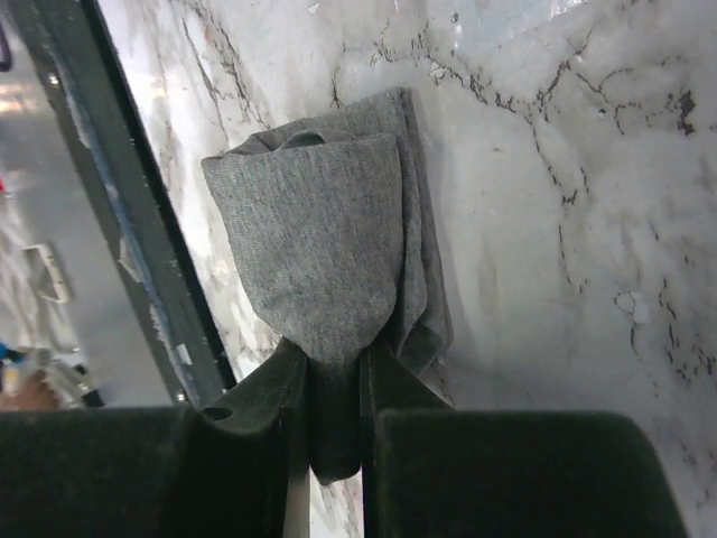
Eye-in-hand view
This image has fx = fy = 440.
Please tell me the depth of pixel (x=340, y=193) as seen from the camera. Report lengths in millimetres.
99 millimetres
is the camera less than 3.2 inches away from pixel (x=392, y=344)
No
